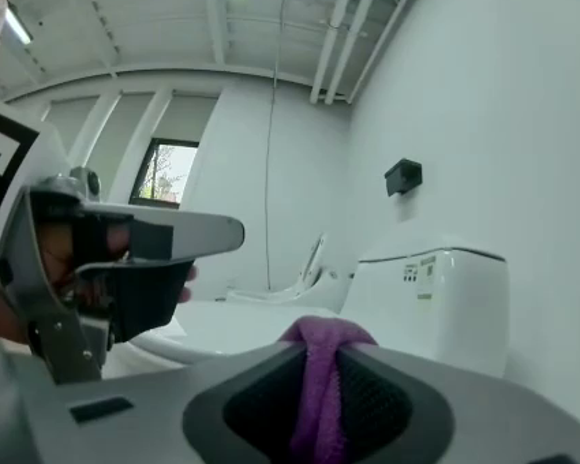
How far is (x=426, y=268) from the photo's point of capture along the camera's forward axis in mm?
290

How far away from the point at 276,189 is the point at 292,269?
2.572 feet

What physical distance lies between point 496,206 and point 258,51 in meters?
2.73

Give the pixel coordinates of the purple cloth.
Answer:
(321, 431)

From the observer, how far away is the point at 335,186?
2.02 meters

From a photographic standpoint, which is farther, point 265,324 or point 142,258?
point 265,324

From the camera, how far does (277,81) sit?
2.31 m

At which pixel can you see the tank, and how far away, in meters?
(437, 303), 0.237 meters

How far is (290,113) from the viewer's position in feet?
7.23

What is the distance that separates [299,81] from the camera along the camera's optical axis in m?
2.16

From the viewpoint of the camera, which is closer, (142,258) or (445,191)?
(142,258)

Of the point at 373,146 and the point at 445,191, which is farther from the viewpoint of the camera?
the point at 373,146

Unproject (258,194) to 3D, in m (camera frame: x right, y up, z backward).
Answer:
(-0.302, 0.358, -1.963)

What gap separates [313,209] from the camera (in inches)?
76.89

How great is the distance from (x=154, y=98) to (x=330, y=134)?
220.4cm

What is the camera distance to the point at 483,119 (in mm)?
454

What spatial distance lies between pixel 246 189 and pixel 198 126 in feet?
3.72

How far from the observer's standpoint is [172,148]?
7.502 feet

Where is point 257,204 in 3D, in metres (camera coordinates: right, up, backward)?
(-0.310, 0.263, -1.941)
